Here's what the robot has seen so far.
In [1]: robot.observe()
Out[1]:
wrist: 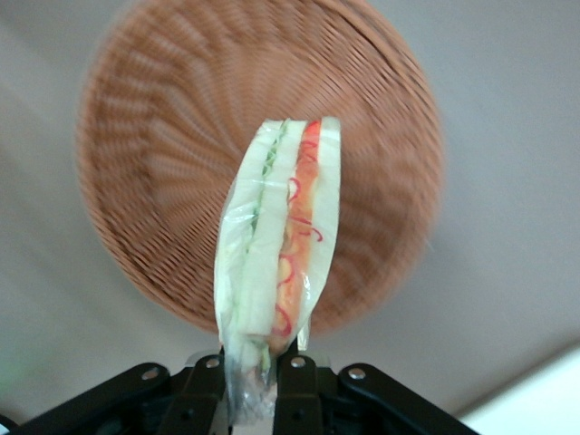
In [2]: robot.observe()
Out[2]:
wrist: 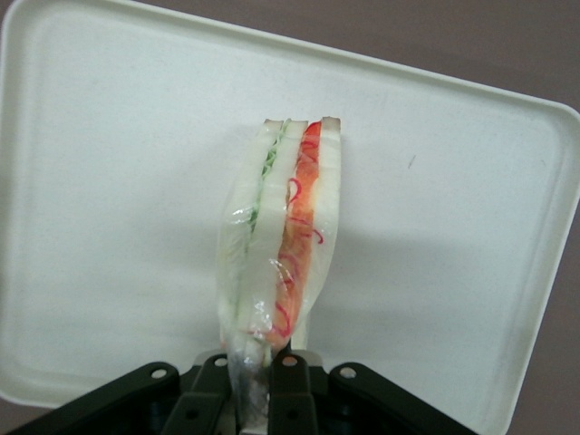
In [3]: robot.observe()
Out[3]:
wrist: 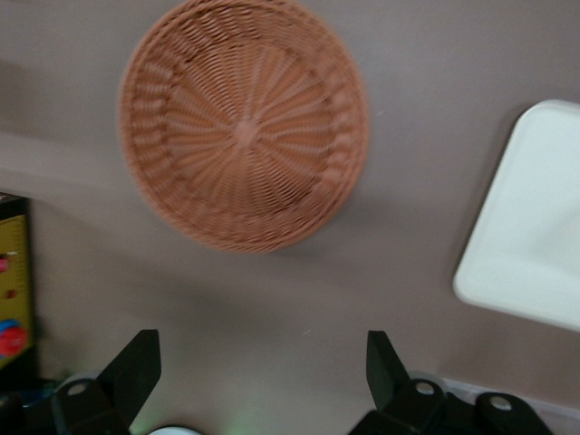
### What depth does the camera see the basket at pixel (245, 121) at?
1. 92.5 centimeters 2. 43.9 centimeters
2. 43.9 centimeters

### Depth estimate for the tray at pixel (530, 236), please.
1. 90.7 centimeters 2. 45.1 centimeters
2. 45.1 centimeters

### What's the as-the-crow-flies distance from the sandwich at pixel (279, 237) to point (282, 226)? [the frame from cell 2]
0.5 centimeters

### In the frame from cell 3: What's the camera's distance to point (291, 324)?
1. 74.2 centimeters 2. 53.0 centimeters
2. 53.0 centimeters

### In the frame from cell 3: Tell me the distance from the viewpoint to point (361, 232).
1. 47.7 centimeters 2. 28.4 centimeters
1. 47.7 centimeters

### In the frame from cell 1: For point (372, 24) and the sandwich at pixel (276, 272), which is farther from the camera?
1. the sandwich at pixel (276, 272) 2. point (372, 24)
2. point (372, 24)

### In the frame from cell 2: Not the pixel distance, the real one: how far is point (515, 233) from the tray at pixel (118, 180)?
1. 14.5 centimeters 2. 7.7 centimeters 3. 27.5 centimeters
3. 27.5 centimeters

